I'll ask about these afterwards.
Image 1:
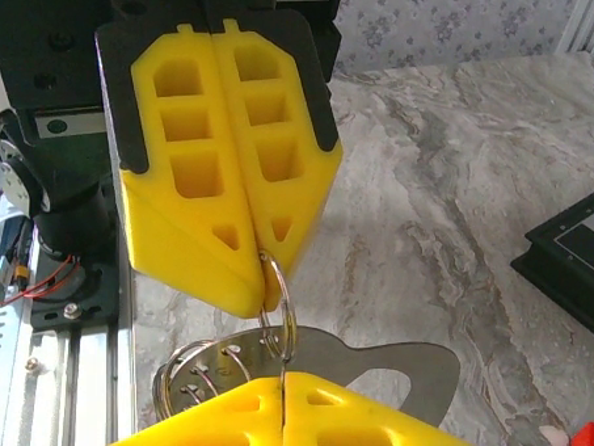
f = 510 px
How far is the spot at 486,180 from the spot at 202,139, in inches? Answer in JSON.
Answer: {"result_in": 20.4}
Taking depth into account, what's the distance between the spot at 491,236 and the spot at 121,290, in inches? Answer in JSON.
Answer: {"result_in": 14.0}
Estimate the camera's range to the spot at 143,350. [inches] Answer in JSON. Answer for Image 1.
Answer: {"result_in": 16.0}
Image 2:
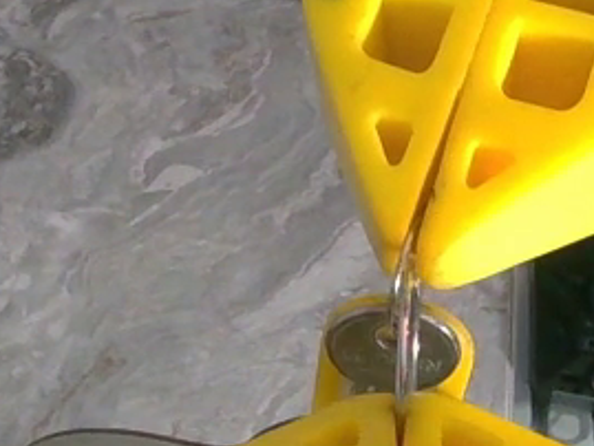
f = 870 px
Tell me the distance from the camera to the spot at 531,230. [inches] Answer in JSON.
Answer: {"result_in": 4.3}
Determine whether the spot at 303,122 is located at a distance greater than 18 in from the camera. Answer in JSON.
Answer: {"result": true}
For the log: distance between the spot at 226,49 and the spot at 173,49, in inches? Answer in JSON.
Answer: {"result_in": 1.5}
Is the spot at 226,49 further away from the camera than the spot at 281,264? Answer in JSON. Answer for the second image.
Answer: {"result": true}
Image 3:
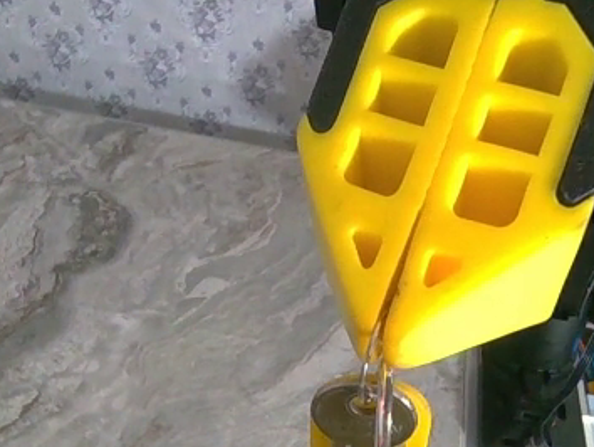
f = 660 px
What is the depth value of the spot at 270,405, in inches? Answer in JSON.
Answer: {"result_in": 16.8}
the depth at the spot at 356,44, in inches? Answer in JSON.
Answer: {"result_in": 4.5}
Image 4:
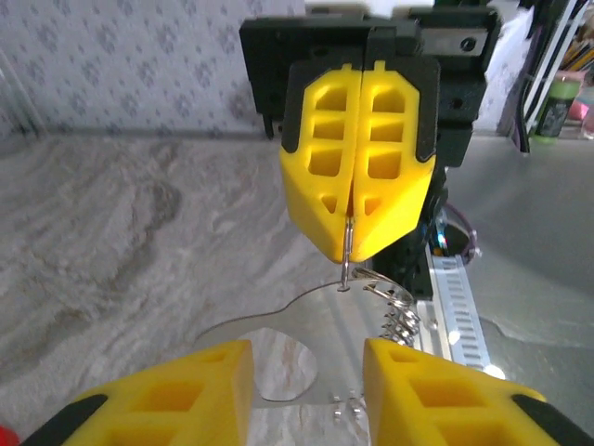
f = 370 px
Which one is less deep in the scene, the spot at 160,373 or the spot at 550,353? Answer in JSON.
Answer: {"result": "spot at 160,373"}
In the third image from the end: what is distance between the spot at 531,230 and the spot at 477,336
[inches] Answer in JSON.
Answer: {"result_in": 13.7}
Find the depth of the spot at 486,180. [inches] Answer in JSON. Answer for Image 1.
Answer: {"result_in": 22.6}
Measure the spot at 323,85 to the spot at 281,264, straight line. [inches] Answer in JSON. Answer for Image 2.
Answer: {"result_in": 14.3}
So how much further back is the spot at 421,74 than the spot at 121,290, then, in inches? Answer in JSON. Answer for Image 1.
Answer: {"result_in": 11.4}
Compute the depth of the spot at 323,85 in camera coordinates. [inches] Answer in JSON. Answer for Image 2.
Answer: {"result_in": 4.5}
